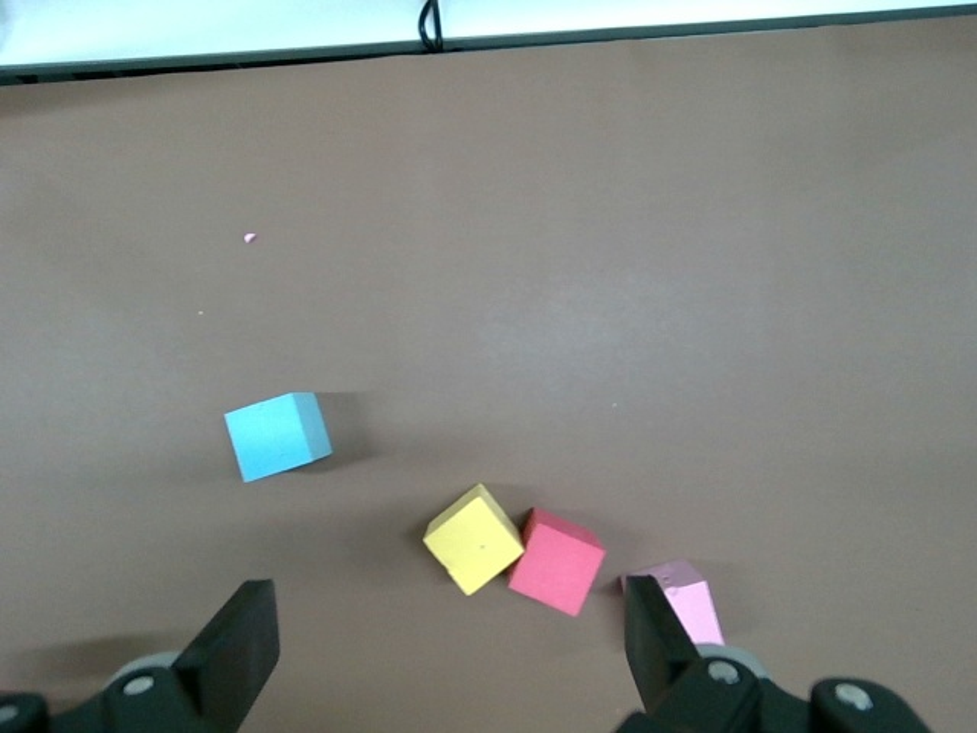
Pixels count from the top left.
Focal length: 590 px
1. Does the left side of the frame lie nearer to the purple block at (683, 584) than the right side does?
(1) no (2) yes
1
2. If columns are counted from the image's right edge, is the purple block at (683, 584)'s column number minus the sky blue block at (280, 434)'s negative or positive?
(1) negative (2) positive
1
